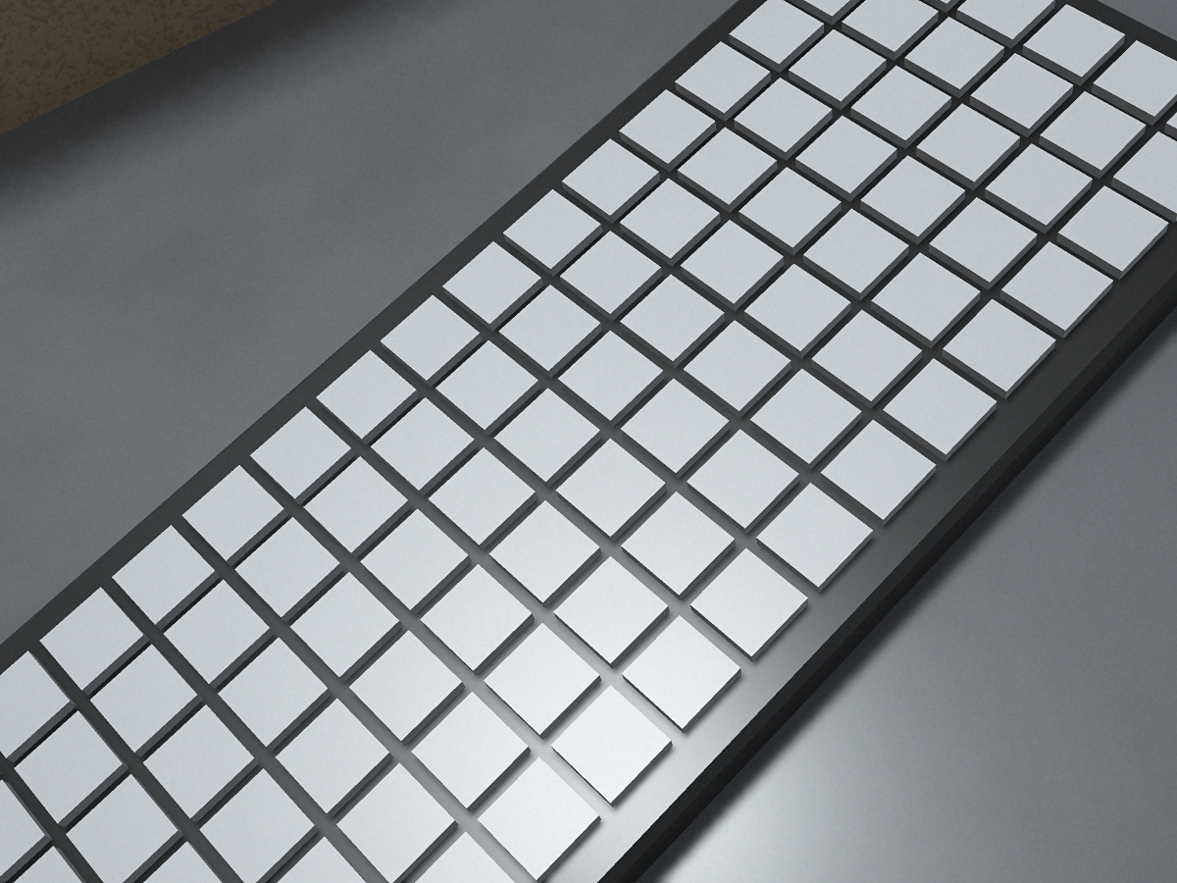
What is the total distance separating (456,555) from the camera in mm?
300

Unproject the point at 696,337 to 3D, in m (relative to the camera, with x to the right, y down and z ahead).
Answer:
(0.023, -0.022, 0.317)

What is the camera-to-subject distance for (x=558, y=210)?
1.113 feet

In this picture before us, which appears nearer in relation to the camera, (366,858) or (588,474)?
(366,858)

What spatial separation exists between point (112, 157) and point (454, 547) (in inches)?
6.56

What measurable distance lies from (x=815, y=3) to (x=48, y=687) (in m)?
0.233

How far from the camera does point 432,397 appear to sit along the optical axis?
32.3cm

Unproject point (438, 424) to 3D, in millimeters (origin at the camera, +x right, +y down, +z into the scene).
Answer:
(-32, -4, 316)

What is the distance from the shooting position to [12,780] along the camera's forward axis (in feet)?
0.966

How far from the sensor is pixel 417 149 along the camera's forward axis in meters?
0.378

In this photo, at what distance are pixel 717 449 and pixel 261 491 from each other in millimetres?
97

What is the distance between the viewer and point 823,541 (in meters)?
0.289

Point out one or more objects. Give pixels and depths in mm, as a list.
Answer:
- keyboard (614, 465): 304 mm

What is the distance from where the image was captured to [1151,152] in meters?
0.321

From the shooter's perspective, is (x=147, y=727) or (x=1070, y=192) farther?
(x=1070, y=192)

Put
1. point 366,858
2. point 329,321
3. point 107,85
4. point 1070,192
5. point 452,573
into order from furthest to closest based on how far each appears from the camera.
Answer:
1. point 107,85
2. point 329,321
3. point 1070,192
4. point 452,573
5. point 366,858

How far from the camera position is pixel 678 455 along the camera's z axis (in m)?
0.303

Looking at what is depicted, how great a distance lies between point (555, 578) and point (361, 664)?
0.042m
